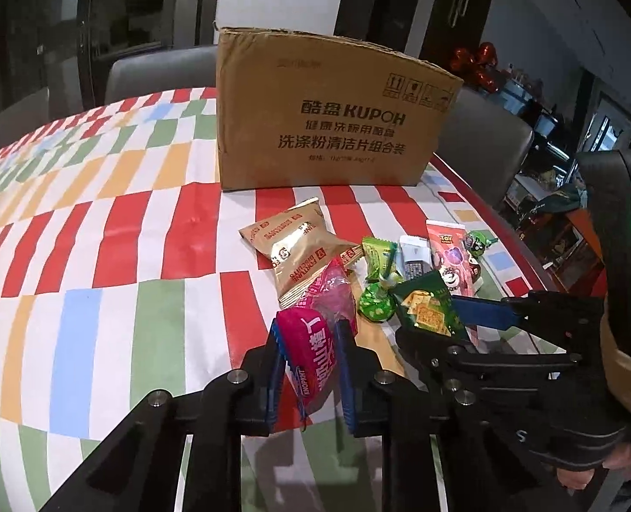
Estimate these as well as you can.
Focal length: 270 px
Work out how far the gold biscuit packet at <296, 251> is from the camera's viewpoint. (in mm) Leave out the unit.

163

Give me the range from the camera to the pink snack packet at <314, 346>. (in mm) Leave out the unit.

106

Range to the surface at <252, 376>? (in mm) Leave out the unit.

78

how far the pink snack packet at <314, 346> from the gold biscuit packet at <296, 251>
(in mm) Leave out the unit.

71

